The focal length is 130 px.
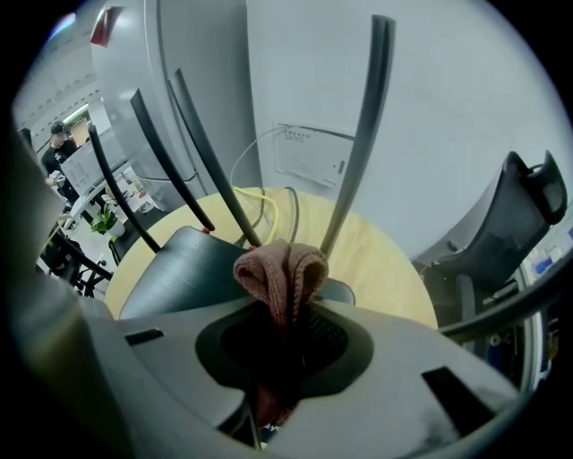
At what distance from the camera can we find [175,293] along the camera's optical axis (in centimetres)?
11.0

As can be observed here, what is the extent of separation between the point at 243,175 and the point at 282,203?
600mm

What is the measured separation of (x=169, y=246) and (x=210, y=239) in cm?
6.4

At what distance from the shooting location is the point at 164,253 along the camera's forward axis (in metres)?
0.138

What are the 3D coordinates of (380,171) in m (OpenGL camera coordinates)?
(0.311, 0.182, -0.378)

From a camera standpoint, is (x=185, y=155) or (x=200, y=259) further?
(x=185, y=155)

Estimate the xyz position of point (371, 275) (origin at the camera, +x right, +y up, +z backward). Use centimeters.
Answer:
(12.3, -7.3, -17.4)

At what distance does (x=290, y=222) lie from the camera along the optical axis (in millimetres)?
236

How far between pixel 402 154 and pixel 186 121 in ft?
1.656

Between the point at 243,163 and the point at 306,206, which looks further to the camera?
the point at 243,163

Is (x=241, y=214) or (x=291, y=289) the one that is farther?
(x=241, y=214)

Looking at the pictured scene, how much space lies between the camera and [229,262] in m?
0.136

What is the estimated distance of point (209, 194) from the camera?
519mm

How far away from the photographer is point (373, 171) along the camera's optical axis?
392mm

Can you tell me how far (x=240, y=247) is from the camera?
14.8cm

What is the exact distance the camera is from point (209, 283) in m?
0.120

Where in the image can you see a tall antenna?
(363, 125)

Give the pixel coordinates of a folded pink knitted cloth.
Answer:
(279, 272)

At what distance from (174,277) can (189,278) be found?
2.2 centimetres
